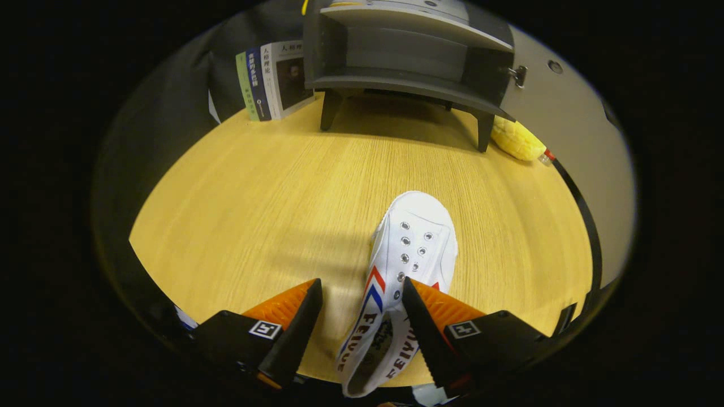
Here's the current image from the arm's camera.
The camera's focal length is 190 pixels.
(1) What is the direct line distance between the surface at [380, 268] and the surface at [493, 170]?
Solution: 29.9 centimeters
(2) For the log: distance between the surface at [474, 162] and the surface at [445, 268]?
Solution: 24.7 centimeters
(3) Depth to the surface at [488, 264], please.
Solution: 17.6 centimeters
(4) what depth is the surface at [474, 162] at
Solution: 28.6 centimeters
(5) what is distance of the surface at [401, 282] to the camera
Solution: 13.4 centimeters
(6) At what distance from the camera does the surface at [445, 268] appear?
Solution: 14.4 centimeters
